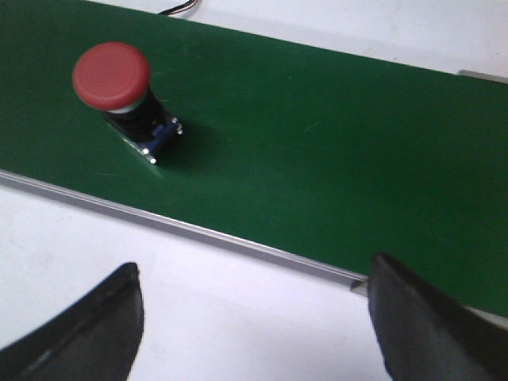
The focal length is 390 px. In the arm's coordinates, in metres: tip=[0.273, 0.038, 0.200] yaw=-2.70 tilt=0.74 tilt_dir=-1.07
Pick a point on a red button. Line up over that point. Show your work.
Red button: at (112, 71)
Going straight down, the gripper lands at: (274, 317)
Error right in the picture ≈ -0.071 m
Error up in the picture ≈ 0.105 m
Picture right, in the arm's axes = (cos(yaw), sin(yaw)) = (cos(-2.70), sin(-2.70)) = (-0.904, -0.427)
Picture up, in the arm's axes = (-sin(yaw), cos(yaw)) = (0.427, -0.904)
Move = error right * picture right + error up * picture up = -0.071 * (-0.904, -0.427) + 0.105 * (0.427, -0.904) = (0.109, -0.065) m
New position = tip + move = (0.273, 0.038) + (0.109, -0.065) = (0.382, -0.027) m
Length of the move = sqrt(0.109^2 + (-0.065)^2) = 0.127 m
Lined up before moving (within 0.02 m)? 0.127 >= 0.02, so no
